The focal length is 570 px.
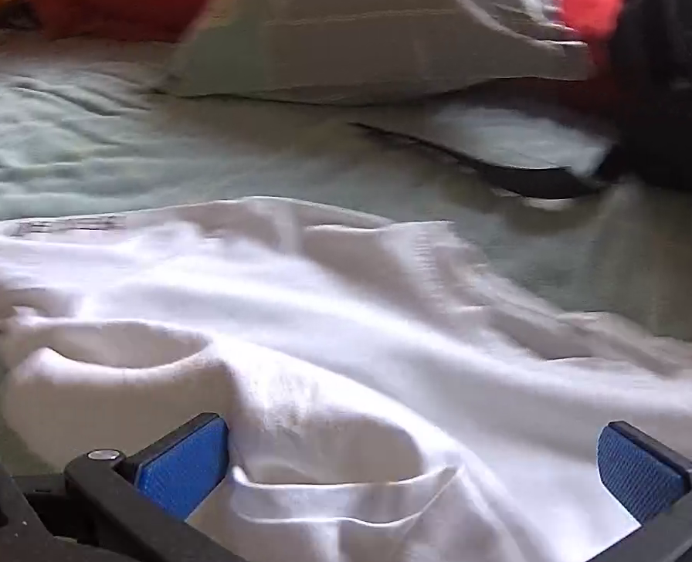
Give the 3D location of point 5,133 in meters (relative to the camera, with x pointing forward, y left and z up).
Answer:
(0.534, 0.376, 0.159)

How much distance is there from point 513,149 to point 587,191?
0.264 ft

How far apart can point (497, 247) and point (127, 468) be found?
30.0cm

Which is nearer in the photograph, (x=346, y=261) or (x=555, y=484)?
(x=555, y=484)

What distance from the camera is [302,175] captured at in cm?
44.1

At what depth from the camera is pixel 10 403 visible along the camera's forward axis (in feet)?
0.746

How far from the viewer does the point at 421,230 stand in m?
0.368

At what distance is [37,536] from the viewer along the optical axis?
65 mm

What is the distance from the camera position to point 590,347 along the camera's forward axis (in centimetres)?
28.0

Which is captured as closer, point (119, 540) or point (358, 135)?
point (119, 540)

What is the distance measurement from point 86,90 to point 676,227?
643 mm

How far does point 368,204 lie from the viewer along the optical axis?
0.402 m

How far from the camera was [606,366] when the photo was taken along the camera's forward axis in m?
0.265

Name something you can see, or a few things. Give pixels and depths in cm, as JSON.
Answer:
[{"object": "crumpled white garment", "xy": [359, 315], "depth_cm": 30.3}]

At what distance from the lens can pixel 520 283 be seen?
32.7cm

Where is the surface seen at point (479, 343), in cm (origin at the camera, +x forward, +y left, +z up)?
(28.7, -6.7, -3.2)

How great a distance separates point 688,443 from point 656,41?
1.010 feet

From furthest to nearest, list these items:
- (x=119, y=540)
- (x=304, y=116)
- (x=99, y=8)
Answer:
1. (x=99, y=8)
2. (x=304, y=116)
3. (x=119, y=540)
